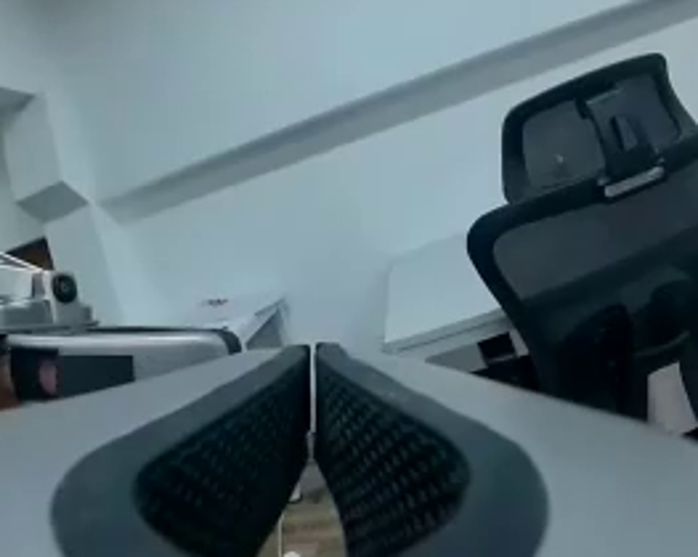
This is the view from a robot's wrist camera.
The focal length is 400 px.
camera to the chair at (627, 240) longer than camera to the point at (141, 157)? No
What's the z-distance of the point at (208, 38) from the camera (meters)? 1.554 m
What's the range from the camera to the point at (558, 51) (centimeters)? 149.8 cm
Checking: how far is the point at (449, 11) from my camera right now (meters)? 1.444 m
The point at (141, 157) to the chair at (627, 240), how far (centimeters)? 193.9 cm
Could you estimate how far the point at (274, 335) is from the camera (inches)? 77.1 in
